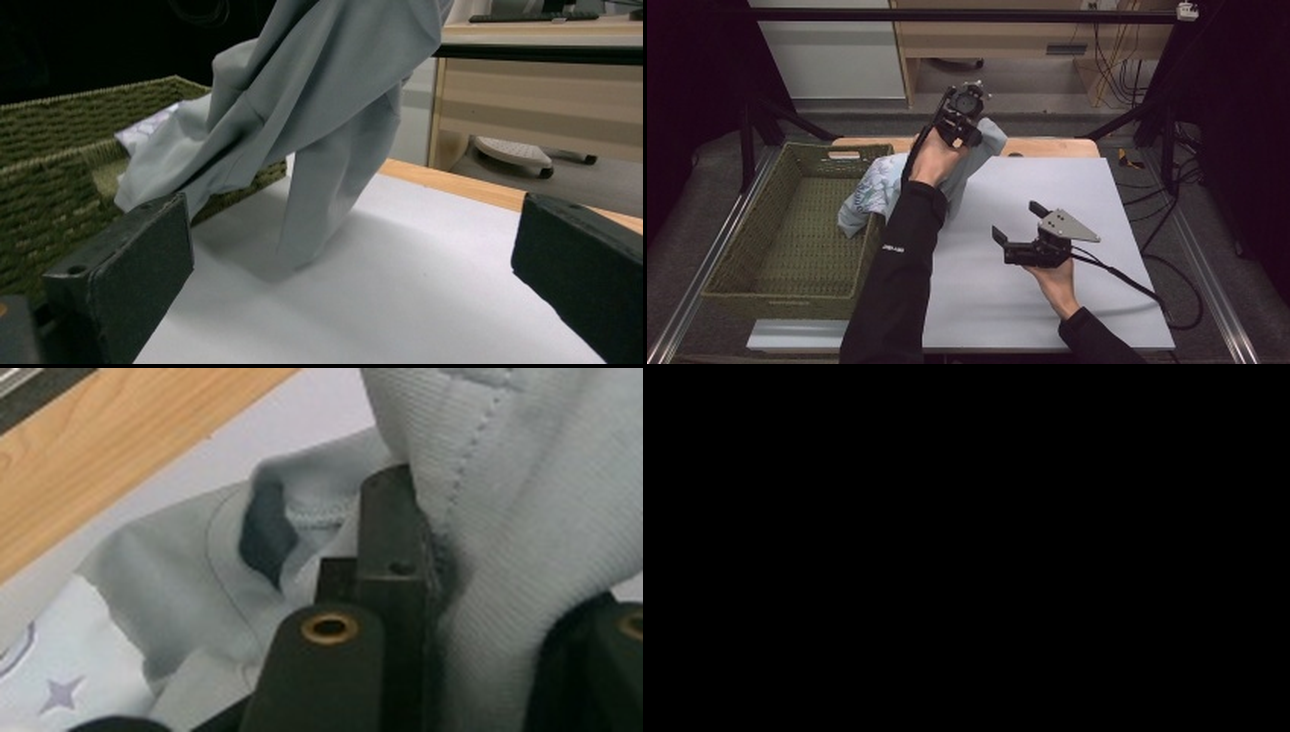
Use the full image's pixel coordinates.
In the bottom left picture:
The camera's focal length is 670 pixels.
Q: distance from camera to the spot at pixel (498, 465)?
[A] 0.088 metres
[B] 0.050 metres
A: [A] 0.088 metres
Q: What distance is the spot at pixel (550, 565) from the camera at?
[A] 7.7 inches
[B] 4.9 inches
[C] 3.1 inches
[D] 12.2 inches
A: [C] 3.1 inches
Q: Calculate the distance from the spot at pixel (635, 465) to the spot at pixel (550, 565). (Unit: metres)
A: 0.016 metres
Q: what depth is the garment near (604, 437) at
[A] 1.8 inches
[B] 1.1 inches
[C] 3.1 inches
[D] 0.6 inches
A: [C] 3.1 inches
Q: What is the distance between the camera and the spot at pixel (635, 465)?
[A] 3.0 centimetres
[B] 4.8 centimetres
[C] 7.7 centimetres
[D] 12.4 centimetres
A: [C] 7.7 centimetres
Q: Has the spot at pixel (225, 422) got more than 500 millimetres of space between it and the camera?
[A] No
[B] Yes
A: [A] No
